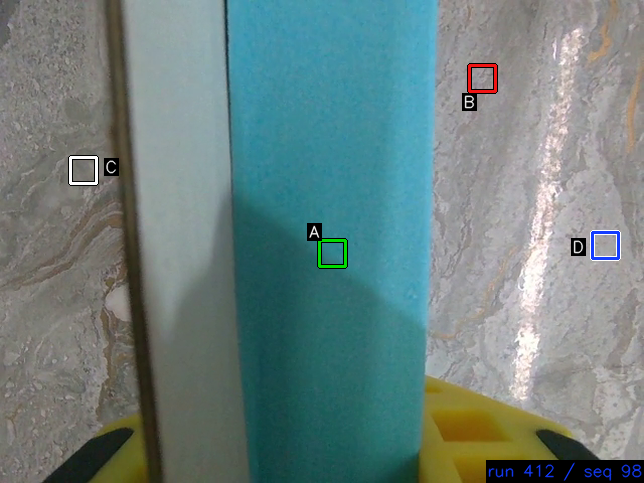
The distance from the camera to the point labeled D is 0.17 m.
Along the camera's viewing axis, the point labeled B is 0.17 m out.
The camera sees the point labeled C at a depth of 0.19 m.
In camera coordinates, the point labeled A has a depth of 0.05 m.
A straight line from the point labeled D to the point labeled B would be 0.09 m long.
